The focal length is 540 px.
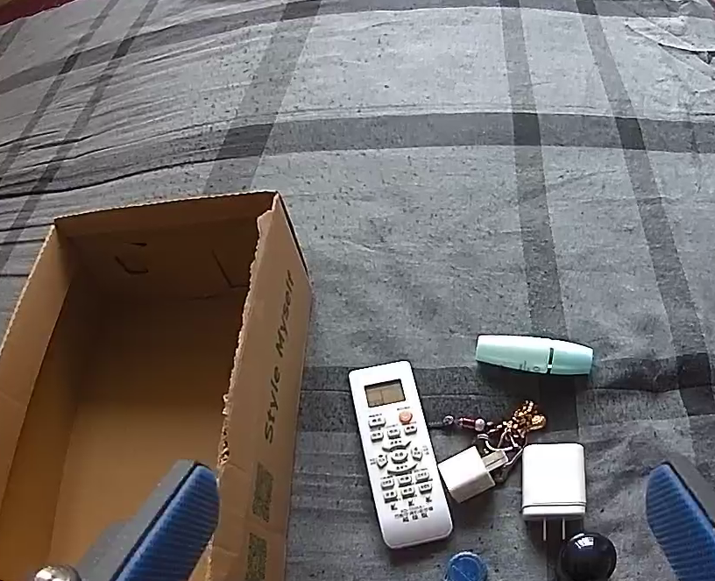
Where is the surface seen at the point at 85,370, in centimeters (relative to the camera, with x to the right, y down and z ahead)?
(-25.4, 7.0, 45.1)

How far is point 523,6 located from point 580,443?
61.6 centimetres

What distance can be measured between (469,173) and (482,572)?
36.1cm

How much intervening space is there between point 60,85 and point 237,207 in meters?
0.63

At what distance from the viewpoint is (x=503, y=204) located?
0.48 meters

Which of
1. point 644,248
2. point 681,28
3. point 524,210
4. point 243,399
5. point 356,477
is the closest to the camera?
point 243,399

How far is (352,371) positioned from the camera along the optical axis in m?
0.41

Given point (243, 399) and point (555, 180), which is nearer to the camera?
point (243, 399)

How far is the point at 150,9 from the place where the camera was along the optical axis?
831 mm

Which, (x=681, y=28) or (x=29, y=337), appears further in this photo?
(x=681, y=28)

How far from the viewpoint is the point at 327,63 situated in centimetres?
65.1

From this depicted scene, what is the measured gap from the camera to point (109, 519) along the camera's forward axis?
0.37 m

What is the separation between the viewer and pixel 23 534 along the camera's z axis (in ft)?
1.10

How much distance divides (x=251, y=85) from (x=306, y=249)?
0.29m

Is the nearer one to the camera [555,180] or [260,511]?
[260,511]

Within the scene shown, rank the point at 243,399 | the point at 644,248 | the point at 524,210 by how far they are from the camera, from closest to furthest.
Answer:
the point at 243,399 < the point at 644,248 < the point at 524,210

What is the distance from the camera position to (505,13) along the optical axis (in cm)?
66.6

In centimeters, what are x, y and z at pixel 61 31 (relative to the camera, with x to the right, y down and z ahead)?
(-60.6, -50.9, 87.0)

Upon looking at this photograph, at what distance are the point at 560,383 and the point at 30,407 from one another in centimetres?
41.6

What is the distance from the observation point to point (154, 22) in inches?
31.58

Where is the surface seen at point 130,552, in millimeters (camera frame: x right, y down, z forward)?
(-44, 48, 86)

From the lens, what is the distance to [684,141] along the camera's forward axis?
49.6 centimetres

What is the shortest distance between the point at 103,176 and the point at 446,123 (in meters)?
0.42
